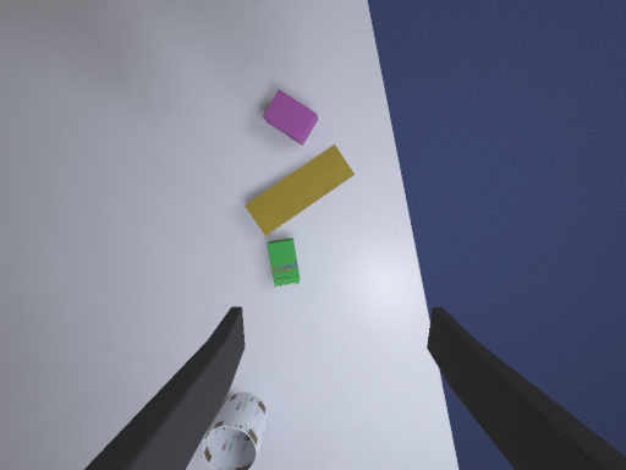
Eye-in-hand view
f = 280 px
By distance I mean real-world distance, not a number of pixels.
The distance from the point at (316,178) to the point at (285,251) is 101 millimeters.
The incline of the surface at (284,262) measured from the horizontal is 0°.
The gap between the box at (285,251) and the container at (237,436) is 170 millimeters.
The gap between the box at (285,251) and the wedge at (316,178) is 10 millimeters.
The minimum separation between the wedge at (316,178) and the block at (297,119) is 21 millimeters.
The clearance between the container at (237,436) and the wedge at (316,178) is 234 millimeters.
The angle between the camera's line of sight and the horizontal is 82°.
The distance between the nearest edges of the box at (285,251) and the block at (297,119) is 119 millimeters.
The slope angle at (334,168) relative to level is 9°.
